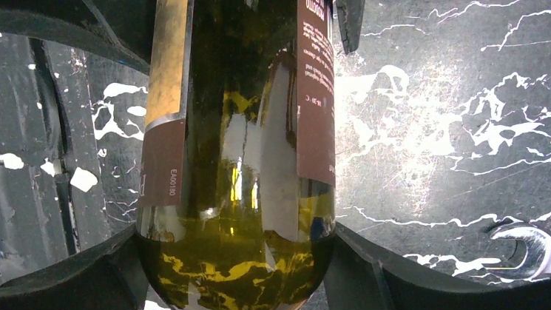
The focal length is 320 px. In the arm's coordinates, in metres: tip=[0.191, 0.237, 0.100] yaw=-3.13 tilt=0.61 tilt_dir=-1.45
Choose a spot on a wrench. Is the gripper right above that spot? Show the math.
Wrench: at (536, 266)
Where the gripper would land: (238, 221)
Gap right in the image ≈ 0.207 m
Gap up in the image ≈ -0.059 m
Image right, in the arm's axes = (cos(yaw), sin(yaw)) = (cos(-3.13), sin(-3.13)) = (-1.000, -0.012)
Image up, in the arm's axes = (-sin(yaw), cos(yaw)) = (0.012, -1.000)
Move = gap right · image right + gap up · image up = 0.207 · (-1.000, -0.012) + (-0.059) · (0.012, -1.000) = (-0.208, 0.057) m
New position = tip + move = (0.191, 0.237) + (-0.208, 0.057) = (-0.017, 0.294) m
Distance to move = √((-0.208)² + 0.057²) = 0.216 m
Lined up (within 0.02 m)? 0.216 ≥ 0.02, so no
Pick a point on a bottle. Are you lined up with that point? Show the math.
Bottle: at (236, 214)
Where the gripper would land: (238, 221)
Gap right in the image ≈ 0.003 m
Gap up in the image ≈ 0.024 m
Image right, in the arm's axes = (cos(yaw), sin(yaw)) = (cos(-3.13), sin(-3.13)) = (-1.000, -0.012)
Image up, in the arm's axes = (-sin(yaw), cos(yaw)) = (0.012, -1.000)
Move = gap right · image right + gap up · image up = 0.003 · (-1.000, -0.012) + 0.024 · (0.012, -1.000) = (-0.003, -0.024) m
New position = tip + move = (0.191, 0.237) + (-0.003, -0.024) = (0.188, 0.213) m
Distance to move = √((-0.003)² + (-0.024)²) = 0.024 m
Lined up (within 0.02 m)? 0.024 ≥ 0.02, so no
